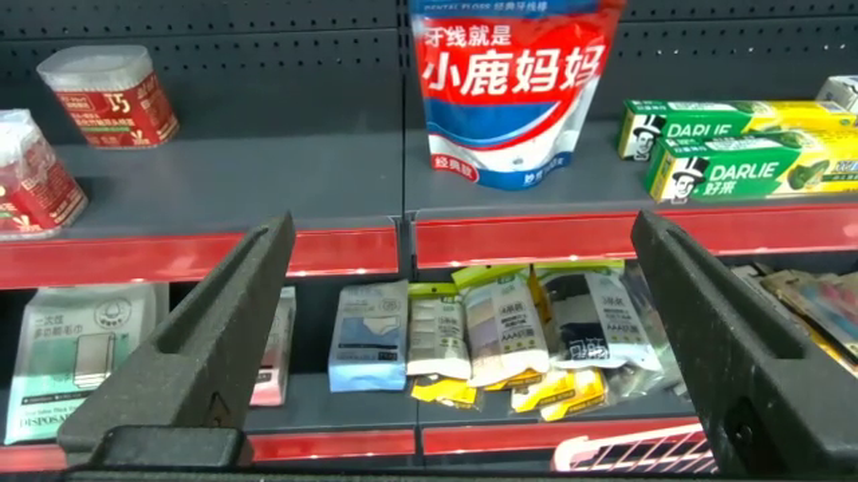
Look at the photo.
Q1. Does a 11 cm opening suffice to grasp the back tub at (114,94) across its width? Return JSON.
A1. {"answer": true}

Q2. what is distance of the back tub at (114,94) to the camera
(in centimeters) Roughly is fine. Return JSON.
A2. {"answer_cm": 41}

